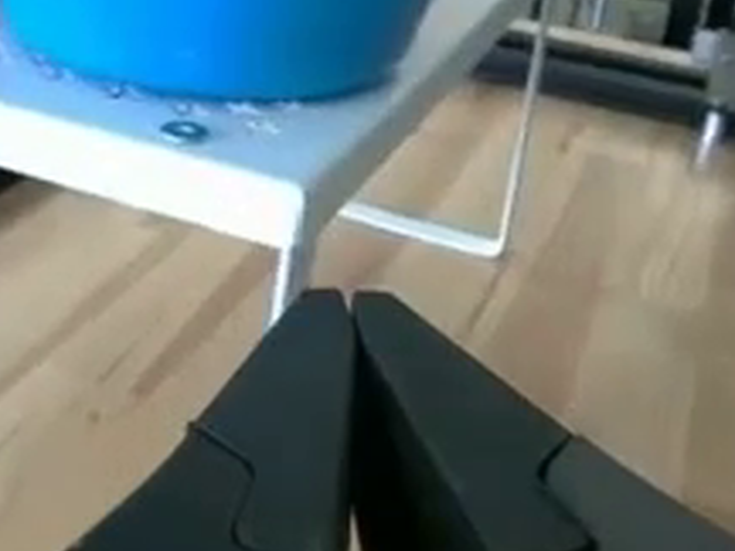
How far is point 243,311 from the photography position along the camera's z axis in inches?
18.37

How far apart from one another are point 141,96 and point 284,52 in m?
0.034

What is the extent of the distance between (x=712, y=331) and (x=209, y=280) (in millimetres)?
220

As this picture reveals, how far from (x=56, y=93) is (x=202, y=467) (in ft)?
0.580

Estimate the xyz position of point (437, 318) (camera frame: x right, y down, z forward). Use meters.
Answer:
(0.028, 0.017, 0.479)

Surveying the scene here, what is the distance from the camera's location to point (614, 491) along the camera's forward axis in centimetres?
7.1

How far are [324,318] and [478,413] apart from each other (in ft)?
0.074

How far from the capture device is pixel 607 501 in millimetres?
69

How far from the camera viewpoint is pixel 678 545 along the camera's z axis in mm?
64

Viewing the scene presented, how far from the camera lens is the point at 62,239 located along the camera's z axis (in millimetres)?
498

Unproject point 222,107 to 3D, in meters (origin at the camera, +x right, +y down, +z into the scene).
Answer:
(-0.032, -0.037, 0.237)

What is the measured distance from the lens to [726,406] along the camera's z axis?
0.451 m

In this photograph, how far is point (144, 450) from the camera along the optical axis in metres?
0.384

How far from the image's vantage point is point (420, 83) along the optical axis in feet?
0.899

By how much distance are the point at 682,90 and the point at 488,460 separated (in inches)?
27.79

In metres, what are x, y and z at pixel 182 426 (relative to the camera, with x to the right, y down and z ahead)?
(-0.067, 0.053, 0.398)

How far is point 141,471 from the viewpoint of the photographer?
0.375 m
